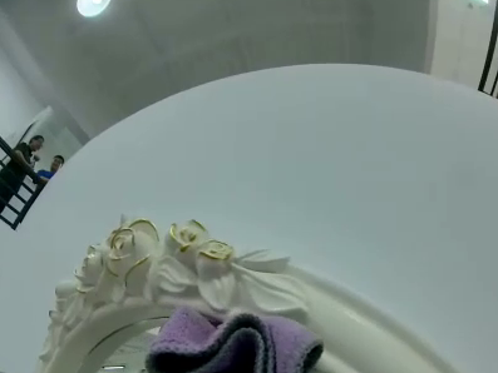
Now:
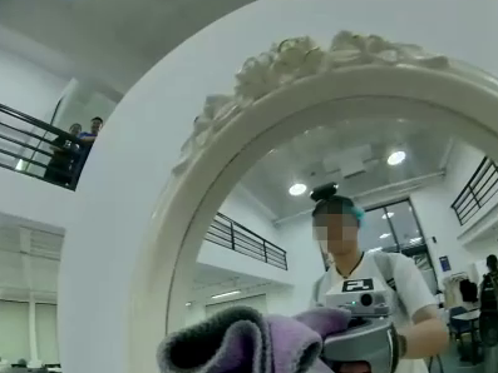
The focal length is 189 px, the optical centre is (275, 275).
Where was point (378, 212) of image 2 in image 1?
hidden
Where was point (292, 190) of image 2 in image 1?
hidden
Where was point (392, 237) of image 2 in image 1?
hidden
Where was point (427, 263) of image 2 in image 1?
hidden
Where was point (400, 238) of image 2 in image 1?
hidden
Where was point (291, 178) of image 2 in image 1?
hidden
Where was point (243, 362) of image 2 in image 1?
on the gripper
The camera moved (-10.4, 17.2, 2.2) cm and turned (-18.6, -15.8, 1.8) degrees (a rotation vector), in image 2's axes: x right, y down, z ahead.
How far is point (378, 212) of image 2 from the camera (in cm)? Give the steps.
Match in image 1: hidden, so can't triangulate
Estimated depth ~ 577.1 cm
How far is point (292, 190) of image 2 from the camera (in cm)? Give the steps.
Match in image 1: hidden, so can't triangulate
Estimated depth ~ 535.6 cm
